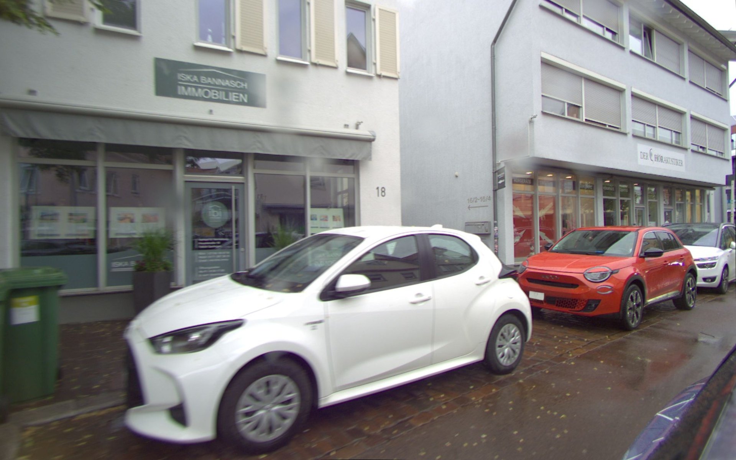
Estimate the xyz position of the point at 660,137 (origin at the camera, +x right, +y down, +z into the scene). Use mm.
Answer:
(10656, -3059, 13641)

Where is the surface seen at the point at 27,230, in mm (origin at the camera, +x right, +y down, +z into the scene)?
(-5224, 78, 5926)

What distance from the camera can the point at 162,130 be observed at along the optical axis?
20.0 ft

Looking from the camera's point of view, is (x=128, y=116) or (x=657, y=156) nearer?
(x=128, y=116)

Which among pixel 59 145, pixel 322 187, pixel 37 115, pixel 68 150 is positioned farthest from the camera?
pixel 322 187

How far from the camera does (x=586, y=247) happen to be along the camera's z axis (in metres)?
7.72

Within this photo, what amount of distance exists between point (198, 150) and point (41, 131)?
2245 mm

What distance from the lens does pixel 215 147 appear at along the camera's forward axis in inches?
253

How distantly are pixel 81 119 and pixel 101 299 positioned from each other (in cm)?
263

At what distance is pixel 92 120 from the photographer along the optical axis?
18.7 feet

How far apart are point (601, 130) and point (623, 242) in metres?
4.88

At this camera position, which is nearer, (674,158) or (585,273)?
(585,273)

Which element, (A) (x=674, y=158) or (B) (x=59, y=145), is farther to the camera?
(A) (x=674, y=158)

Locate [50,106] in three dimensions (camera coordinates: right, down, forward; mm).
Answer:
(-4479, -1644, 5457)

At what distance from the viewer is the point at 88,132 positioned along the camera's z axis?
569 centimetres

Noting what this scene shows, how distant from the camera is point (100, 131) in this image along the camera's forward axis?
5.73m

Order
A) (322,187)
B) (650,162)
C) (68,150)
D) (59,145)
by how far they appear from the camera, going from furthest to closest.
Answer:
(650,162)
(322,187)
(68,150)
(59,145)

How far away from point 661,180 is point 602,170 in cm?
412

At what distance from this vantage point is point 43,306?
18.2 feet

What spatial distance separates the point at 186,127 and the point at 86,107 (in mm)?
1356

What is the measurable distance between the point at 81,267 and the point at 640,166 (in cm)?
1541

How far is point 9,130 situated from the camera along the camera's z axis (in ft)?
17.4

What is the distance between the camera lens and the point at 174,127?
6187mm
